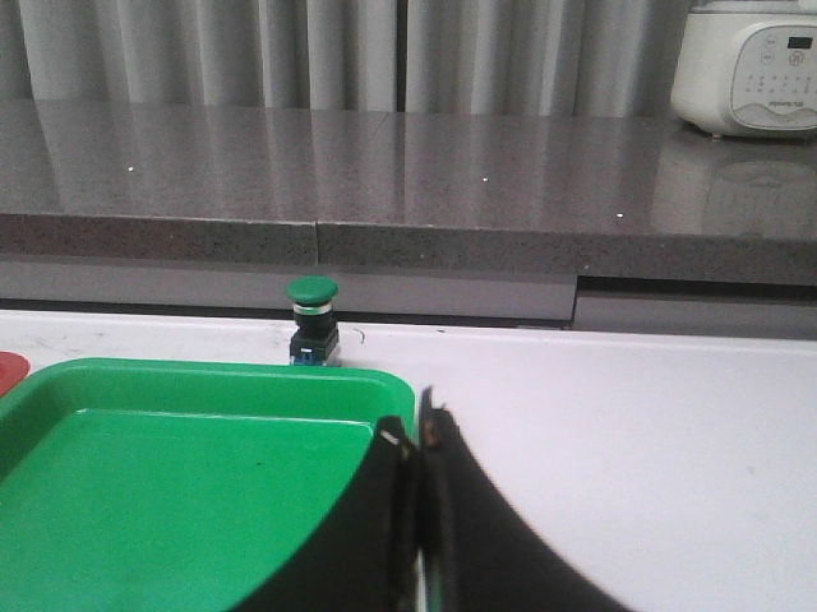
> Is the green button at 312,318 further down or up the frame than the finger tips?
The green button at 312,318 is further up in the frame.
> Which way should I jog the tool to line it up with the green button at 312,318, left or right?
That's left.
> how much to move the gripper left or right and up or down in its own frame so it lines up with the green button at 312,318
Move 72 millimeters left and 105 millimeters down.
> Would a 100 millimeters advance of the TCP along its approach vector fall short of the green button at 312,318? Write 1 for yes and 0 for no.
1
